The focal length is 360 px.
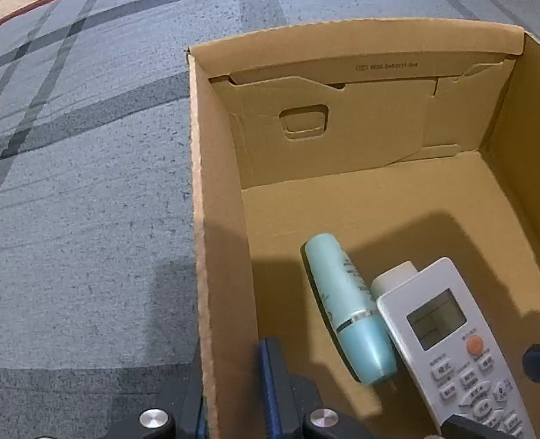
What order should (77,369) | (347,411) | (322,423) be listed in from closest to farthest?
(322,423)
(347,411)
(77,369)

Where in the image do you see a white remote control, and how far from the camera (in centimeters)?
(446, 331), 14.9 centimeters

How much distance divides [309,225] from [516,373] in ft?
0.535

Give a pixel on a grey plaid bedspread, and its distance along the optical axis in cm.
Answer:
(17, 201), 28.1 cm

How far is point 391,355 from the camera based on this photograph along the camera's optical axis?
160 millimetres

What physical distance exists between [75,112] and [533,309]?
0.456 meters

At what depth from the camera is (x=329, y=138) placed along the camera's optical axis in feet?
0.753

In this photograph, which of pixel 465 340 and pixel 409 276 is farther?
pixel 409 276

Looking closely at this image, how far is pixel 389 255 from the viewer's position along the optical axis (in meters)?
0.215

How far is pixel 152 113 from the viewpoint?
1.061ft

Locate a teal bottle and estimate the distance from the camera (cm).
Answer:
(350,308), 17.4 cm

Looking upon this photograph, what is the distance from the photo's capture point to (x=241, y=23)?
1.357 feet

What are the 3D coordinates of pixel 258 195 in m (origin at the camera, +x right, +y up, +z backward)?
(-0.008, 0.016, -0.249)

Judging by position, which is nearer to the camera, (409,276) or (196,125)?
(196,125)

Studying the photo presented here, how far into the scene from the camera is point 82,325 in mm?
206

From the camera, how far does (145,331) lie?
20.2 cm

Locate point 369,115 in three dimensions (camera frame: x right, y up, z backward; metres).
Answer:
(0.064, 0.067, -0.219)

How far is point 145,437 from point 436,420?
0.130m

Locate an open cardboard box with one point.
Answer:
[216,214]

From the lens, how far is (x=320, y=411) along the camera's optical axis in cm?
7.7

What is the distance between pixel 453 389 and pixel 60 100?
18.48 inches
